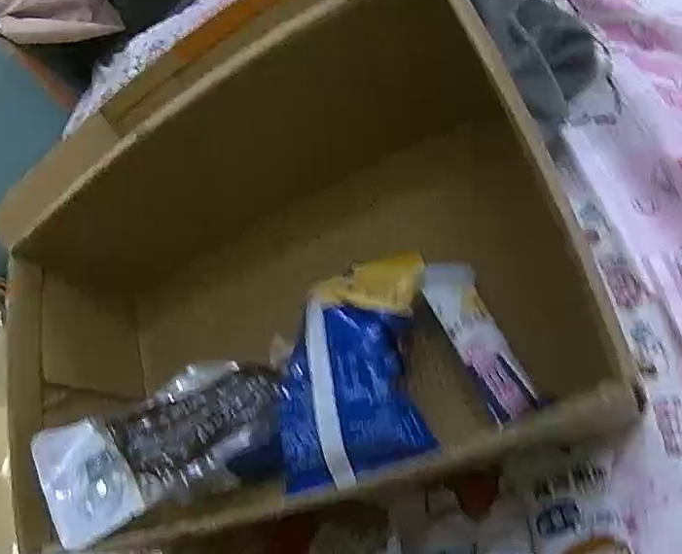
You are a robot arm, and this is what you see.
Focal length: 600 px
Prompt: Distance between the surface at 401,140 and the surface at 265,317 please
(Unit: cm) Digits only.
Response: 12.3

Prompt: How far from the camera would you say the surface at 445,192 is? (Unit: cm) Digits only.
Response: 30.0

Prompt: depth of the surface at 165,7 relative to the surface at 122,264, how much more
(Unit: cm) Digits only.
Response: 50.4

